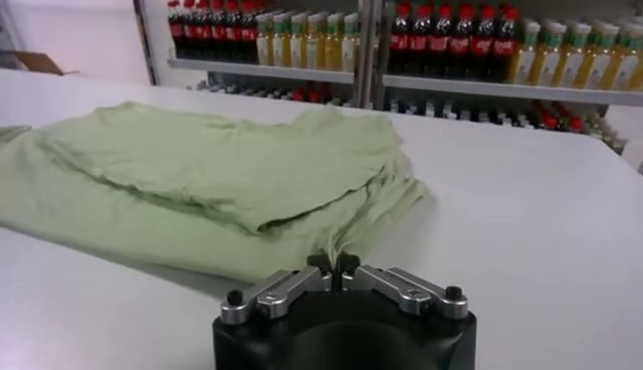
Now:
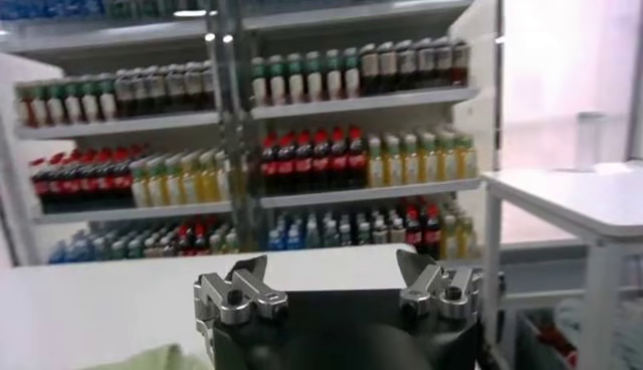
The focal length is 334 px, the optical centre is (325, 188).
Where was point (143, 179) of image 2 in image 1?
[267, 34]
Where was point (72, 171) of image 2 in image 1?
[204, 16]
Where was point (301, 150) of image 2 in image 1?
[441, 25]
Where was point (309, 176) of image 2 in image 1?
[443, 58]
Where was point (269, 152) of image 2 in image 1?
[404, 22]
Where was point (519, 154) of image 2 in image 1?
out of view
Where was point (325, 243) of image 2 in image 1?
hidden
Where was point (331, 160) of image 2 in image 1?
[472, 42]
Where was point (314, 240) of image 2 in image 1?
hidden
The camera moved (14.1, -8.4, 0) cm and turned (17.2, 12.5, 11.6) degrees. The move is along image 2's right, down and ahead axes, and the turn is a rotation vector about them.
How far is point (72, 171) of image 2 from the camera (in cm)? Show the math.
Same point in image 1: (204, 16)
Lens distortion: small
With the camera's turn undone = (204, 16) rotated by (-17.2, -12.5, -11.6) degrees = (106, 151)
Parallax in x = 106 − 72 = 34 px
Pixels from centre = 106 − 325 = -219 px
Depth = (focal length × move right − pixels from centre × move ahead) ÷ parallax = (334 × 14.1 − (-219) × 0) ÷ 34 = (4709.4 − 0) ÷ 34 = 4709.4 ÷ 34 = 138.5 cm
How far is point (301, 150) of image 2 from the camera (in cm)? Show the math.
Same point in image 1: (441, 25)
Lens distortion: small
With the camera's turn undone = (441, 25) rotated by (-17.2, -12.5, -11.6) degrees = (336, 130)
Parallax in x = 336 − 301 = 35 px
Pixels from centre = 336 − 325 = 11 px
Depth = (focal length × move right − pixels from centre × move ahead) ÷ parallax = (334 × 14.1 − 11 × 0) ÷ 35 = (4709.4 − 0) ÷ 35 = 4709.4 ÷ 35 = 134.6 cm
